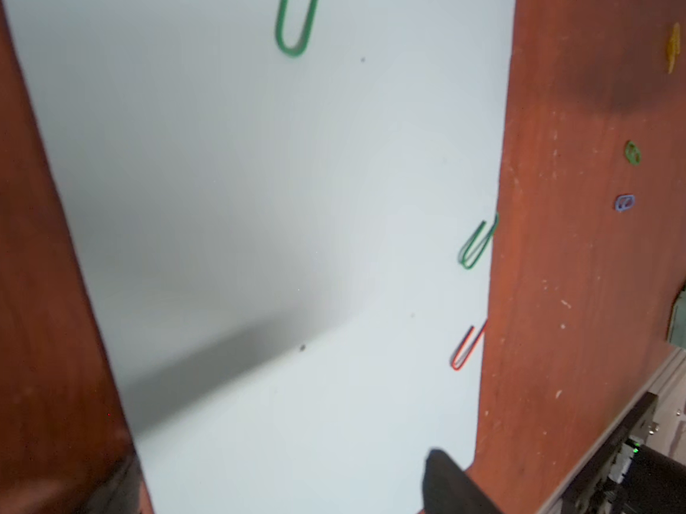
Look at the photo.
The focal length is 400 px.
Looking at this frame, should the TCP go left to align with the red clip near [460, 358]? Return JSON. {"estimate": false}
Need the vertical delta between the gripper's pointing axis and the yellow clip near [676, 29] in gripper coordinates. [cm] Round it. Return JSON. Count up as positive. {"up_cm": 9}
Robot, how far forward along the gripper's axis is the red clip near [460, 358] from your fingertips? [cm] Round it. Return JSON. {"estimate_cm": 7}
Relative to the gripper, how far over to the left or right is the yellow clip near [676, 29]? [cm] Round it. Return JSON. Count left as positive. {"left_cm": -22}
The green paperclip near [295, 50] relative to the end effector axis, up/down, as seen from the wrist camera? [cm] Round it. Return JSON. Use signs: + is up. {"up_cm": 8}
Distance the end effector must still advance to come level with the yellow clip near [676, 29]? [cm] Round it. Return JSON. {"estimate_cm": 18}
